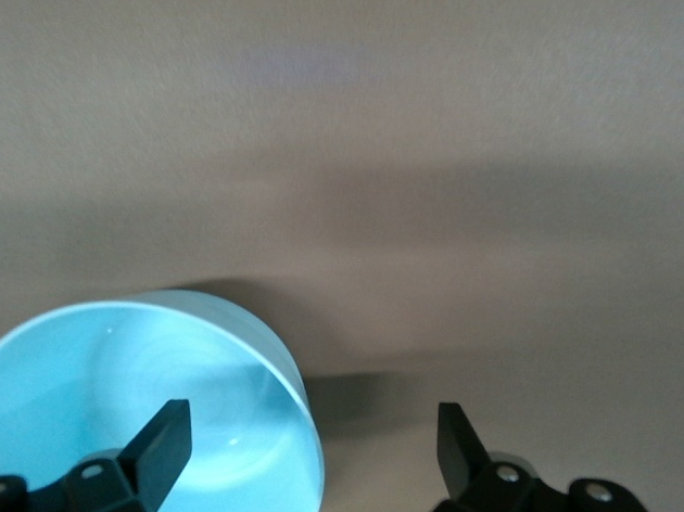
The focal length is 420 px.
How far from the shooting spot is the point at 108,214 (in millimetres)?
162

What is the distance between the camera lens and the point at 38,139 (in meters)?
0.156

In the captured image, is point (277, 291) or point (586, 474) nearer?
point (277, 291)

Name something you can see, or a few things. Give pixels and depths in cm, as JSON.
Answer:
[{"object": "blue bowl", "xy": [126, 376], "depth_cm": 17.7}]

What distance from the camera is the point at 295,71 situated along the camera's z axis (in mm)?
149

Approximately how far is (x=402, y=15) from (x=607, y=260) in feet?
0.398

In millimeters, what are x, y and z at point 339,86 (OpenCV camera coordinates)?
(-1, -61, 150)

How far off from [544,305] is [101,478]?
0.526 feet

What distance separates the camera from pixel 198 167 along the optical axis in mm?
157

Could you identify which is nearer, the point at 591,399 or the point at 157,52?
the point at 157,52

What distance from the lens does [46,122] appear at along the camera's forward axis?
0.154m

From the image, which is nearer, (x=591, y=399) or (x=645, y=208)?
(x=645, y=208)

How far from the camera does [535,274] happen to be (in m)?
0.166

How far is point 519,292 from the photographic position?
6.61 inches

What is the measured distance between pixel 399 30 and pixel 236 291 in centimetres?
11.4

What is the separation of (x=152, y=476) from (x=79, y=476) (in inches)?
0.90

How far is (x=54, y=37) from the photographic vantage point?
147mm

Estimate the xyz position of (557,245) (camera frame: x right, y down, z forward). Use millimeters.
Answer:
(84, -4, 163)
